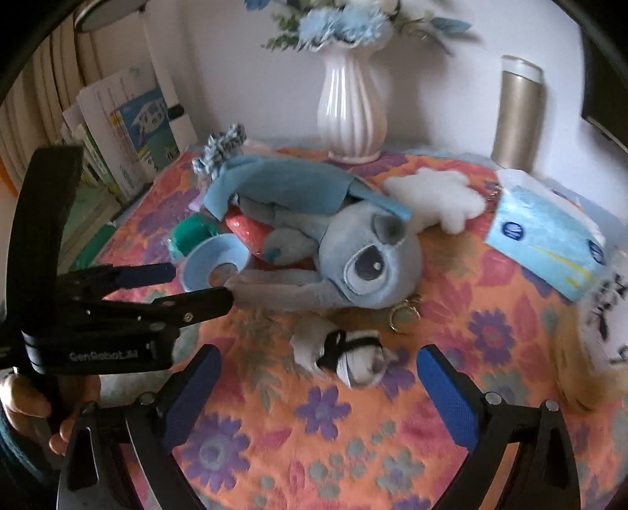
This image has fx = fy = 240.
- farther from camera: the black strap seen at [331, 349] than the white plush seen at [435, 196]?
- nope
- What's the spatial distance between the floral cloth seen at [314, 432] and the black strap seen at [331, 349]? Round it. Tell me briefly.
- About 2 inches, straight-line.
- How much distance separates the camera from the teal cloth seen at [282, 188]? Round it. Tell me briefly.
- 6 inches, roughly.
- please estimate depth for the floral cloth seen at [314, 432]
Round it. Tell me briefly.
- About 5 inches.
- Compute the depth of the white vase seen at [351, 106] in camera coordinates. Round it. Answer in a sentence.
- That's 9 inches.
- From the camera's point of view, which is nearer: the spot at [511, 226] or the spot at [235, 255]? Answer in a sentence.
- Pretty sure it's the spot at [511, 226].
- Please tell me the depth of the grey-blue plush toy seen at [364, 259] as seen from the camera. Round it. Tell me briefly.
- About 5 inches.
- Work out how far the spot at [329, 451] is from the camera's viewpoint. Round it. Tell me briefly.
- Looks like 4 inches.
